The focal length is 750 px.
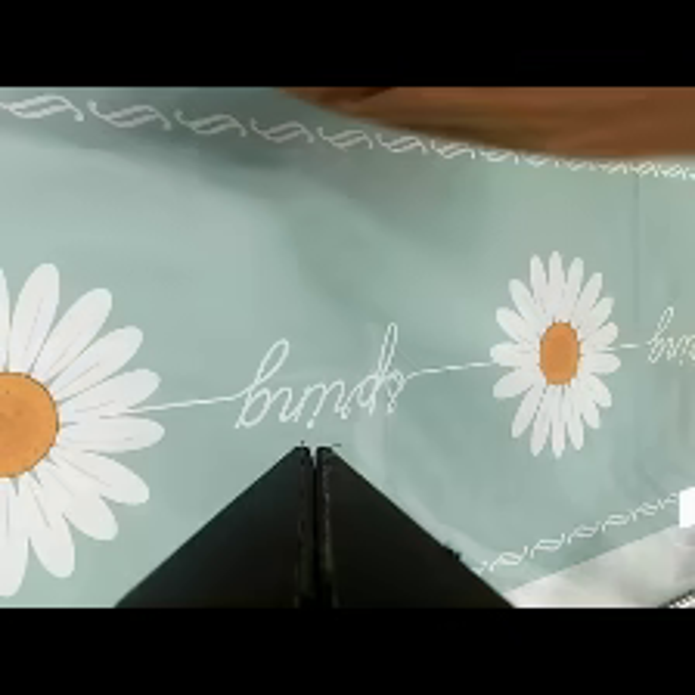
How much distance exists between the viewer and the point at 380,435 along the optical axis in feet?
1.196

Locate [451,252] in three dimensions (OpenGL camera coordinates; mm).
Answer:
(67, 56, -389)

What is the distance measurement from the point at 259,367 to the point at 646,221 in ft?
1.014

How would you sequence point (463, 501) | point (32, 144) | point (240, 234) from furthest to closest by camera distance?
point (463, 501), point (240, 234), point (32, 144)

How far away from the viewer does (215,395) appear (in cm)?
31.3

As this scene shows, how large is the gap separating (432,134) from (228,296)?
146 mm

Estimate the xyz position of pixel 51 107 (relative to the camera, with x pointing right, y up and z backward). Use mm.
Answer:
(-99, 92, -270)

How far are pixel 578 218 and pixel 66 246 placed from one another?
308mm

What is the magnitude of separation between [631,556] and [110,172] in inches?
16.13

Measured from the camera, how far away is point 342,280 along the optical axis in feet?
1.145

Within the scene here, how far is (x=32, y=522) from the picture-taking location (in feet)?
0.890

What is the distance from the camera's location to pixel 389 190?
364 mm

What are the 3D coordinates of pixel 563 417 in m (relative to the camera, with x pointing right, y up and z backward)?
(0.144, -0.035, -0.447)

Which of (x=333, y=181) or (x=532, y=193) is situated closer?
(x=333, y=181)

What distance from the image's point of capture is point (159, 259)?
29.6 cm

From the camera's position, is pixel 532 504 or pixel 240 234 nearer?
pixel 240 234

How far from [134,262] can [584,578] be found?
34.3 cm

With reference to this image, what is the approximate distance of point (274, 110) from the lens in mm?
325

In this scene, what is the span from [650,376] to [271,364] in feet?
0.975

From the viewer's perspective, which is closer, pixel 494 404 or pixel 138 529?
pixel 138 529

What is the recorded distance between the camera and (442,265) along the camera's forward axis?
38.6 cm

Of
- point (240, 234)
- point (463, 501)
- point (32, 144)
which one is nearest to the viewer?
point (32, 144)

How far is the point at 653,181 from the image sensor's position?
1.623ft
